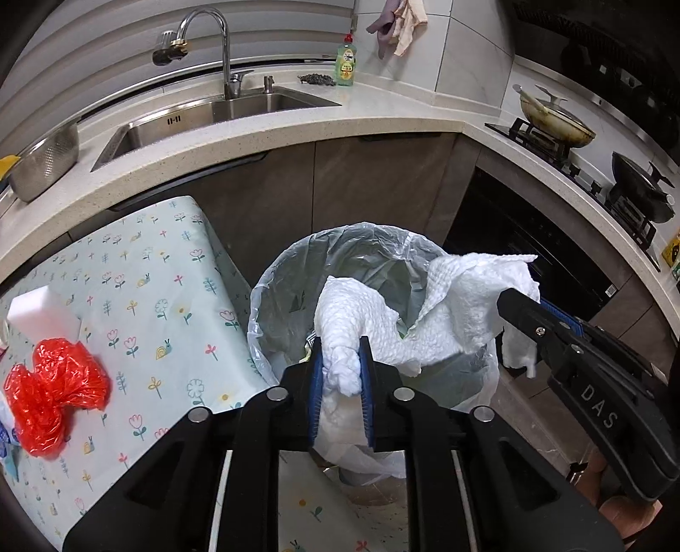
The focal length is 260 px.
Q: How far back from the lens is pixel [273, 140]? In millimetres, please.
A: 399 millimetres.
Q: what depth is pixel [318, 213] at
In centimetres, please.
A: 61.0 centimetres.
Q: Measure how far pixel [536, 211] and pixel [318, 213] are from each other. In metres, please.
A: 0.615 metres.
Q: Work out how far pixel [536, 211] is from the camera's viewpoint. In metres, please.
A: 0.579 metres.
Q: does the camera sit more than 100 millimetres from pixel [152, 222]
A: Yes.
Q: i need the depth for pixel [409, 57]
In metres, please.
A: 0.655 metres.
